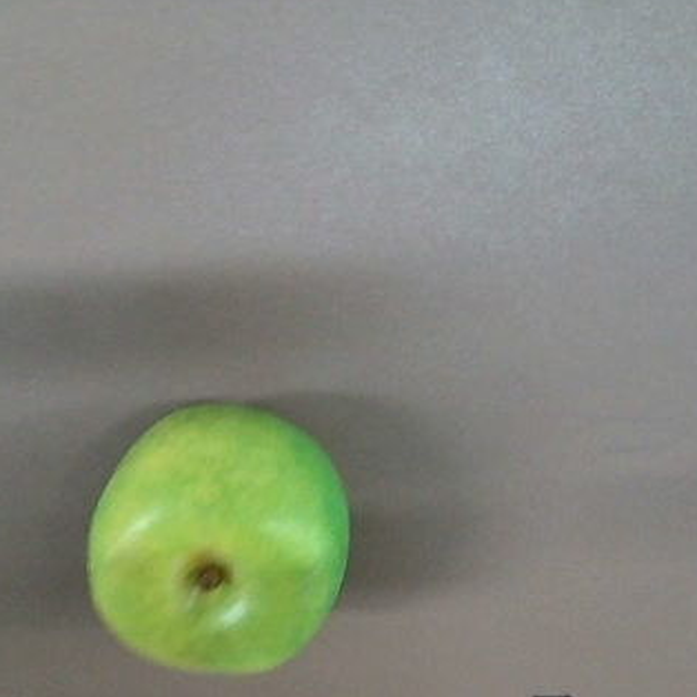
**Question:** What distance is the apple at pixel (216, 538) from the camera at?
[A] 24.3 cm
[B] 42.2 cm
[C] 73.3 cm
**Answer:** [A] 24.3 cm

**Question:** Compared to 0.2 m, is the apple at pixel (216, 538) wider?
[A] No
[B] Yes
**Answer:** [A] No

